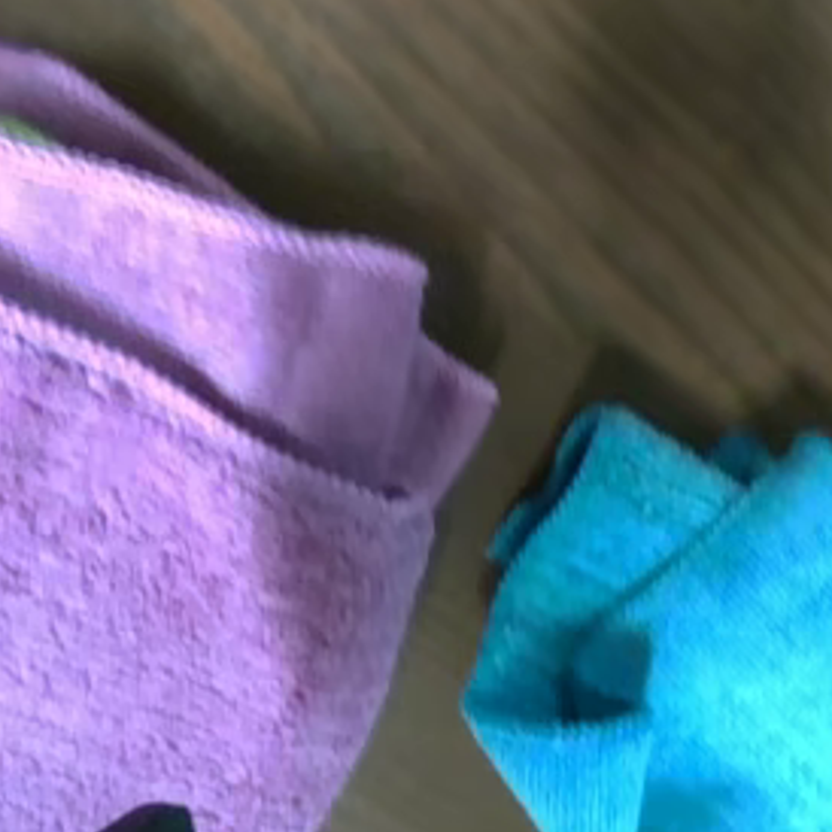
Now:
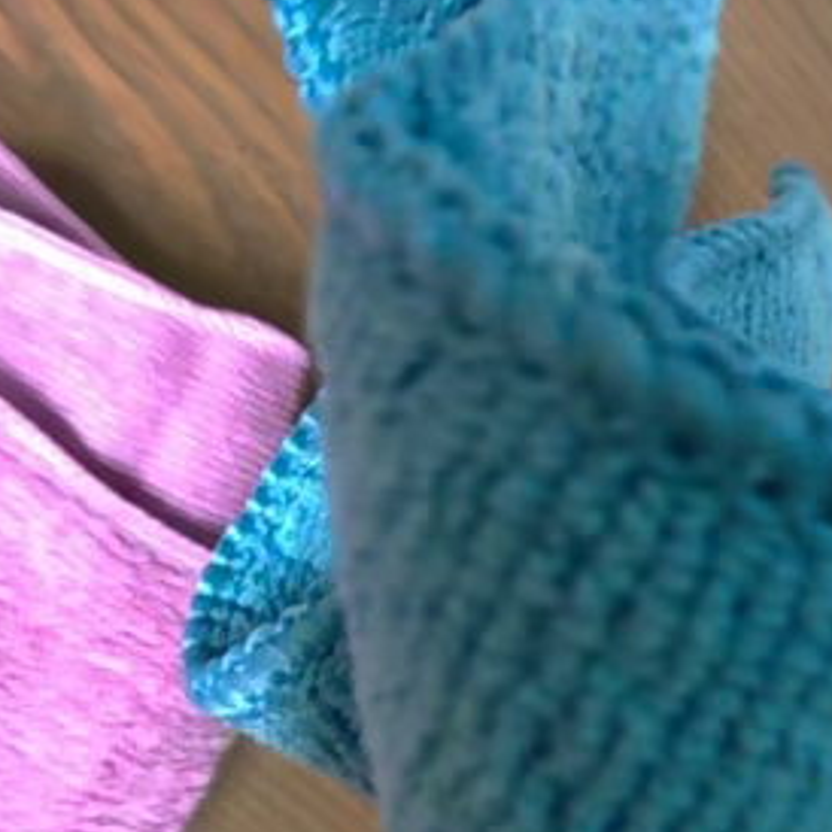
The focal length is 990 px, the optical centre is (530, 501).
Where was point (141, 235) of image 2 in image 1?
[224, 134]
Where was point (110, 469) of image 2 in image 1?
[253, 417]
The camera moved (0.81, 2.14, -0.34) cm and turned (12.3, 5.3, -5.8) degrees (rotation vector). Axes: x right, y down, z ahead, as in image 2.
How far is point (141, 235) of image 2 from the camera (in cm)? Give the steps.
Same point in image 1: (224, 134)
Lens distortion: small
Without the rotation = (224, 134) rotated by (-12.3, -5.3, 5.8) degrees = (169, 321)
Disparity in y = 321 - 235 = 86 px
Pixels from centre = 321 - 501 = -180 px
Depth = (focal length · move down - pixels from centre · move ahead) / disparity = (990 · 2.14 - (-180) · (-0.34)) / 86 = (2118.6 - 61.2) / 86 = 2057.4 / 86 = 23.9 cm
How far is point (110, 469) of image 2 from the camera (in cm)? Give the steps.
Same point in image 1: (253, 417)
Lens distortion: small
Without the rotation = (253, 417) rotated by (-12.3, -5.3, 5.8) degrees = (150, 598)
Disparity in y = 598 - 469 = 129 px
Pixels from centre = 598 - 501 = 97 px
Depth = (focal length · move down - pixels from centre · move ahead) / disparity = (990 · 2.14 - 97 · (-0.34)) / 129 = (2118.6 - (-32.98)) / 129 = 2151.58 / 129 = 16.7 cm
